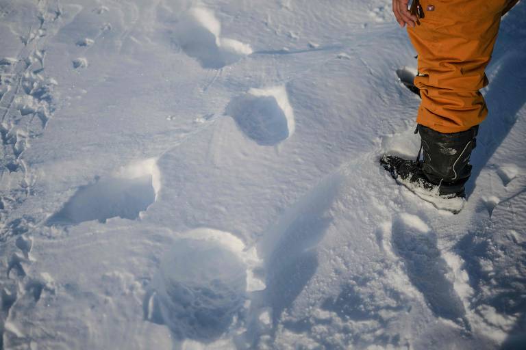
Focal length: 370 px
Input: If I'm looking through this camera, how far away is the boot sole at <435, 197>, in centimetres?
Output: 125 cm
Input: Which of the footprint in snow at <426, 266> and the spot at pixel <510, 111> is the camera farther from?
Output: The spot at pixel <510, 111>
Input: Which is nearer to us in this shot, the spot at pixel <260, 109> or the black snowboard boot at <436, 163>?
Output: The black snowboard boot at <436, 163>
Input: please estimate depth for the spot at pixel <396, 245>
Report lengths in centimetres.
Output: 122 cm
